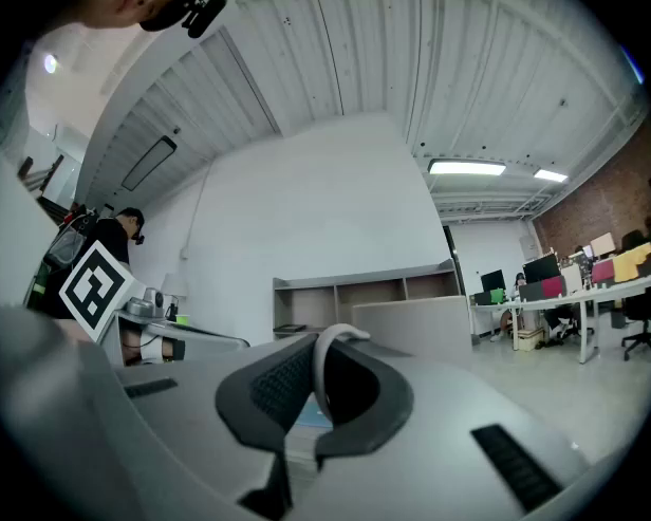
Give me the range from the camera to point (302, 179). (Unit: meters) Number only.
1.078
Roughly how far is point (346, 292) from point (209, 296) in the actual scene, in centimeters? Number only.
95.2
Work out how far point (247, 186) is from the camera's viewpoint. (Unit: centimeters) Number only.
118.9
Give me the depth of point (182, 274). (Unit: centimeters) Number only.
110.4
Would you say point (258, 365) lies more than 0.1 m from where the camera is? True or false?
False.
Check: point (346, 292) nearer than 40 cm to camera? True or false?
False.
